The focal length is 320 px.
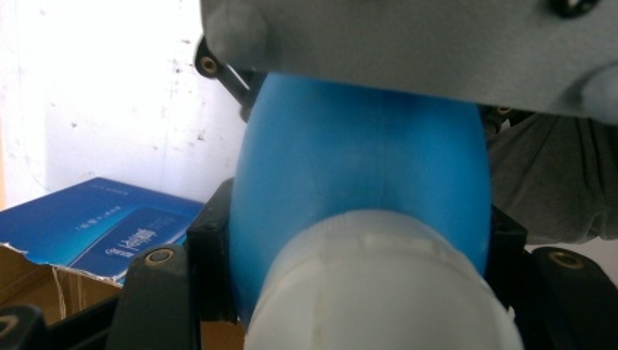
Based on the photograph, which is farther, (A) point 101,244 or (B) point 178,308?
(A) point 101,244

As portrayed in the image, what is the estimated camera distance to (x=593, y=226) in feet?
1.354

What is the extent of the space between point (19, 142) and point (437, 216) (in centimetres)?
50.0

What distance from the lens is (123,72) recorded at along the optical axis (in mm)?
350

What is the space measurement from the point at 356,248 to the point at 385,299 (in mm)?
11

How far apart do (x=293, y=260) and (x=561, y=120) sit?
51.8 centimetres

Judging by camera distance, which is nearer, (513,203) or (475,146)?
(475,146)

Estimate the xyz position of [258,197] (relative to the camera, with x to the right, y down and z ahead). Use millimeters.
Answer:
(-13, 6, 82)

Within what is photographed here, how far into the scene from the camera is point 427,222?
0.244ft

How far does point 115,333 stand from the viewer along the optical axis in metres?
0.057

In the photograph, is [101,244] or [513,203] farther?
[513,203]

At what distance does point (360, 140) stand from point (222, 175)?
0.322 m

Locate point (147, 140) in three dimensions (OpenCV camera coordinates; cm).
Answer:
(-19.0, -4.1, 37.1)

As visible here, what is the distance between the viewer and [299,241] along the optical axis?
0.068 metres

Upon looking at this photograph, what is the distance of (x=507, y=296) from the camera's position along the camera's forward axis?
0.290 ft

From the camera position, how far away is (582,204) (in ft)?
1.331

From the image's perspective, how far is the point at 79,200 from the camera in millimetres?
326
